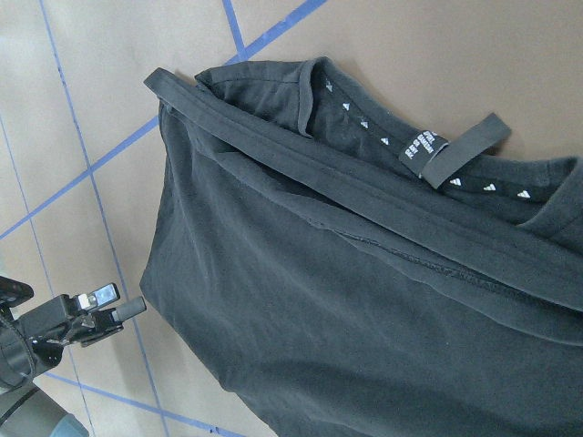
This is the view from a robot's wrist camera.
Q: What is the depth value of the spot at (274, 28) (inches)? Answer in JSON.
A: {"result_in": 13.4}
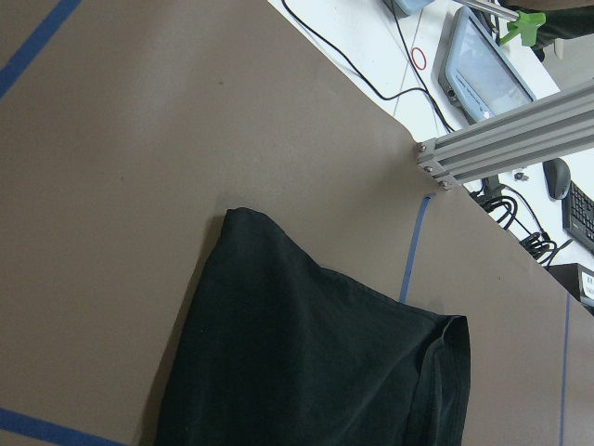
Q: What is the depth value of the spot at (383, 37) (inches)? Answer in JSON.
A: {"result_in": 28.3}
